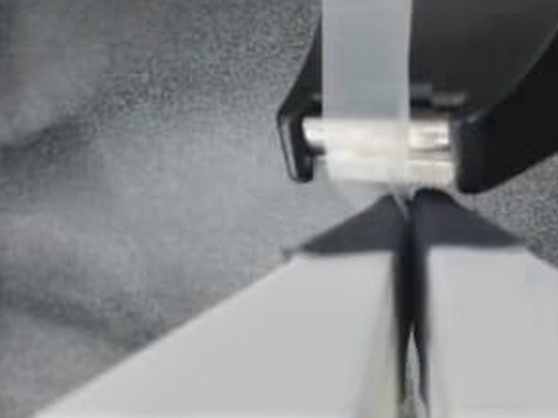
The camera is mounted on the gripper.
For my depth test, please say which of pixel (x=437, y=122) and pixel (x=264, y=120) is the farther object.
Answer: pixel (x=264, y=120)
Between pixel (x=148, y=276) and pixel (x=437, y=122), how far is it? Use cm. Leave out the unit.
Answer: 18.6
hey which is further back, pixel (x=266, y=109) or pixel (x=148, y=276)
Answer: pixel (x=148, y=276)
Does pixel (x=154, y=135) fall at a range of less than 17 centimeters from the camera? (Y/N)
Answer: N.
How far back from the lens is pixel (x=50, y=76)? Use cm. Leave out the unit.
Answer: 32.5
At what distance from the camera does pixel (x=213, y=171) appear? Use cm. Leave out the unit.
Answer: 28.9
